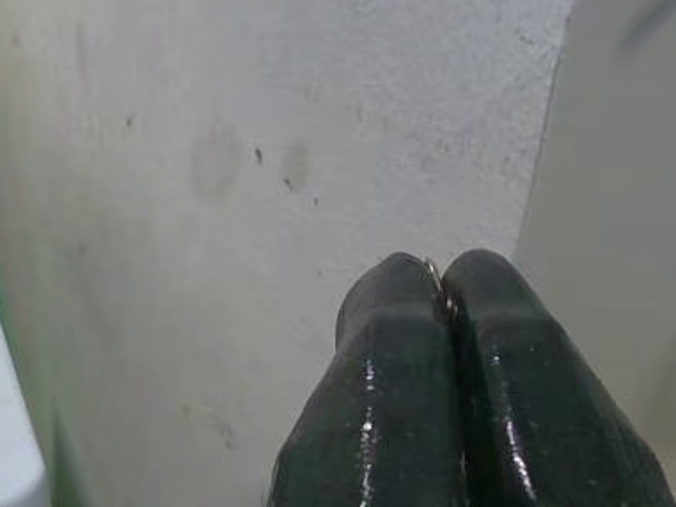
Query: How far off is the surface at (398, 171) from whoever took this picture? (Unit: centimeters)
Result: Approximately 27.6 cm.
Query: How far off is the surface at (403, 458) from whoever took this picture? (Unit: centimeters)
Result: Approximately 6.2 cm.
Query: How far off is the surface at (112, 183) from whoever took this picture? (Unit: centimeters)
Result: Approximately 62.9 cm.
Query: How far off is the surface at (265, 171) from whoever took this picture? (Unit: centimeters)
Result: Approximately 37.5 cm.
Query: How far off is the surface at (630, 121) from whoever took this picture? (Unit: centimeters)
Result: Approximately 18.5 cm.
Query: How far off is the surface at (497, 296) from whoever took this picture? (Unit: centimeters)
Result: Approximately 8.1 cm.
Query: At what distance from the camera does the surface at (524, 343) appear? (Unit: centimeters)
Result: Approximately 7.2 cm.
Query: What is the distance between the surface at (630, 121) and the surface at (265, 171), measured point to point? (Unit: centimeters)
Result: Straight line: 22.2 cm.
